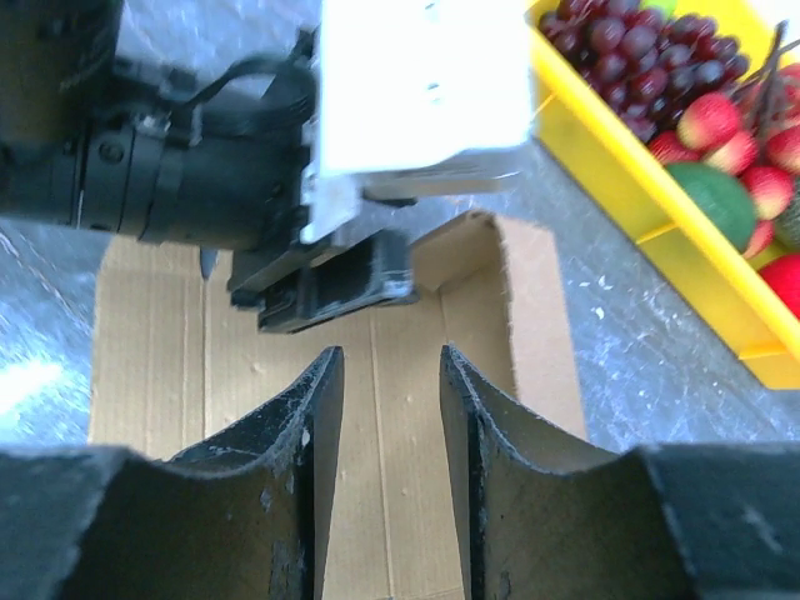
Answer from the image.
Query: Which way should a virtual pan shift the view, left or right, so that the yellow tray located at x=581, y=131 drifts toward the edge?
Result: left
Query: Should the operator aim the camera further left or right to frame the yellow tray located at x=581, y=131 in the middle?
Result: right
